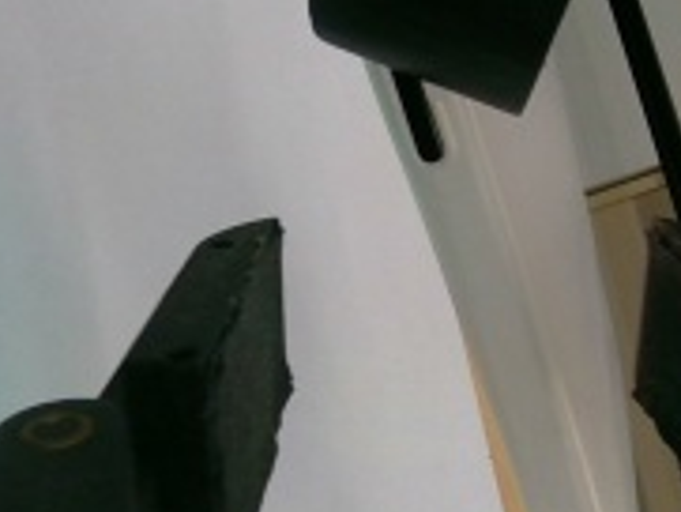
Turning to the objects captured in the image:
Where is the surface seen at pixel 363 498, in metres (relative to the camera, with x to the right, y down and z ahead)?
(0.009, 0.096, 0.326)

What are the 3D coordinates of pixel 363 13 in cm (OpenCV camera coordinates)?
(0.2, -2.2, 7.5)

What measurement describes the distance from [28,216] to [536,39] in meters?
0.186

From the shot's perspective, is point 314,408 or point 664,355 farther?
point 314,408

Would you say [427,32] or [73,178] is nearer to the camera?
[427,32]

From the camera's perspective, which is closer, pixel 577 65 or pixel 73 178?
pixel 73 178

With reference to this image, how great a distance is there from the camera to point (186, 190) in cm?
28.9

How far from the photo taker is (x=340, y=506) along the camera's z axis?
1.021 ft

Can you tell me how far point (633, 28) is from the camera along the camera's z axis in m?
1.121

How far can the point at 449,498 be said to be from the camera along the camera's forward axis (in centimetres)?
38.8

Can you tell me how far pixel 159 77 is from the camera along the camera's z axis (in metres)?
0.296

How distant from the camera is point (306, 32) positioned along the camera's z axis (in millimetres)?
410

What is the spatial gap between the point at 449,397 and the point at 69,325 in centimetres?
24.0

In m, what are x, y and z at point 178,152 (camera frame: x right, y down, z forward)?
(-0.056, -0.037, 0.291)

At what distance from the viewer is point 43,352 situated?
0.714 feet

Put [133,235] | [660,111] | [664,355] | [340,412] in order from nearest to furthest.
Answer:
[664,355]
[133,235]
[340,412]
[660,111]

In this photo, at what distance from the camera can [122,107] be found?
27.2 cm

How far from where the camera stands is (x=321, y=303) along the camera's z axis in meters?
0.343

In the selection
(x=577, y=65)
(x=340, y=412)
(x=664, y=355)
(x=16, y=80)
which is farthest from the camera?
(x=577, y=65)

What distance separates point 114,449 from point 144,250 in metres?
0.202

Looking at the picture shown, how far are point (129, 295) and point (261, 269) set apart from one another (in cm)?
16.7

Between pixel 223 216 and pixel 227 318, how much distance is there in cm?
22.6
